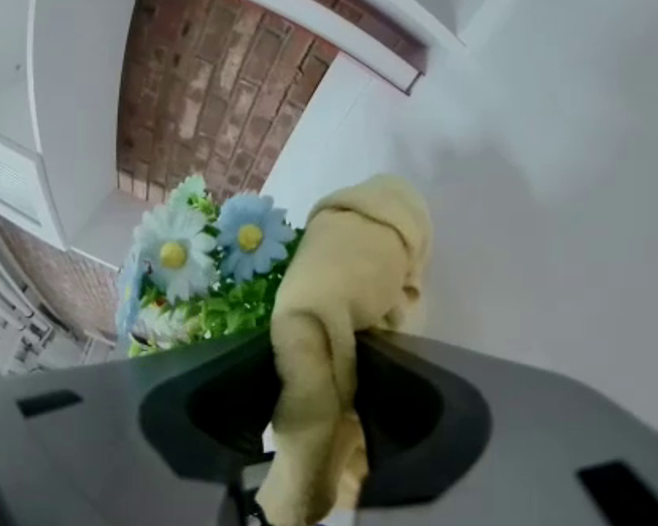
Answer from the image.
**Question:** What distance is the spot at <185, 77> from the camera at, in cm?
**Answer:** It's roughly 39.9 cm from the lens.

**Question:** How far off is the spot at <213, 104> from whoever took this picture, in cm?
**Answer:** Roughly 46.4 cm.

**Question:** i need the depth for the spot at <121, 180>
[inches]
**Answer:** Maybe 24.5 in.

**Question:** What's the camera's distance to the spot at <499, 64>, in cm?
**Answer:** Roughly 14.1 cm.

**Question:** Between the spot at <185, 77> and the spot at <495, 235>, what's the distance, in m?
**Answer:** 0.661 m or so.

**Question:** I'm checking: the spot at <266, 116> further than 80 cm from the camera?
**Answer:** No.

